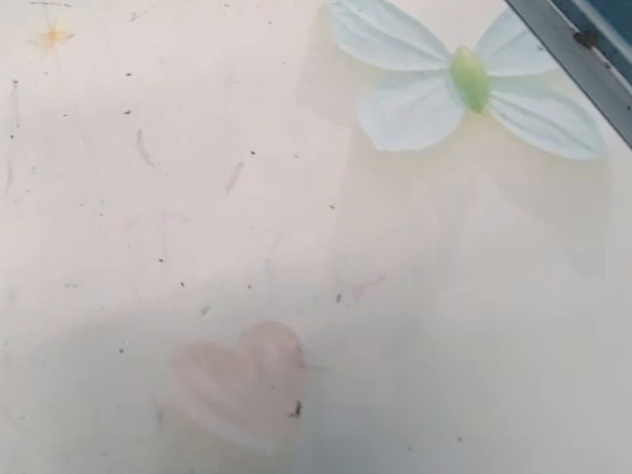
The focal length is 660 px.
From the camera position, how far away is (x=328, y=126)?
23.8 cm

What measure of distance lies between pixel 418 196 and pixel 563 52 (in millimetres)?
124

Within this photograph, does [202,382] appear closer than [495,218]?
Yes

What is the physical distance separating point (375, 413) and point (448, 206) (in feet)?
0.233

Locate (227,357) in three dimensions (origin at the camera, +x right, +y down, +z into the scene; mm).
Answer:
(-26, 31, 190)

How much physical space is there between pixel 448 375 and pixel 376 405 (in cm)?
2.2

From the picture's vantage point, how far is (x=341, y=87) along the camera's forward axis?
0.815 ft

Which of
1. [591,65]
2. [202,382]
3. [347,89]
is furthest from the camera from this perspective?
[591,65]

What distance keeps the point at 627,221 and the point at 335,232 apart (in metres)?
0.096

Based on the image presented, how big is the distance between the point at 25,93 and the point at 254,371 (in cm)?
12.7

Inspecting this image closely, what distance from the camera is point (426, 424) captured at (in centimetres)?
18.9

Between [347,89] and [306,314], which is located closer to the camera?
[306,314]

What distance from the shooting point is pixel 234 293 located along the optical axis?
0.200 metres

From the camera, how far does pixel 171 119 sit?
230 millimetres

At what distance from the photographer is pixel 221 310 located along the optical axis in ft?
0.645

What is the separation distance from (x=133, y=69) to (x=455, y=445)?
0.159m

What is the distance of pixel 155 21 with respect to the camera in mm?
255

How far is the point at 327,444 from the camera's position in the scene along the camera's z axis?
0.183 metres

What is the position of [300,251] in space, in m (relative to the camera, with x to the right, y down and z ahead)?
(-0.006, 0.004, 0.210)

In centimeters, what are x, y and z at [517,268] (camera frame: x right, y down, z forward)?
(6.0, 0.8, 21.7)

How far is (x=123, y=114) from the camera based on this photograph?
0.229m

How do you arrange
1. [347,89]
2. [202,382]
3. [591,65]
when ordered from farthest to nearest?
[591,65]
[347,89]
[202,382]

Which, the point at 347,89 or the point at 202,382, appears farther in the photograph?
the point at 347,89
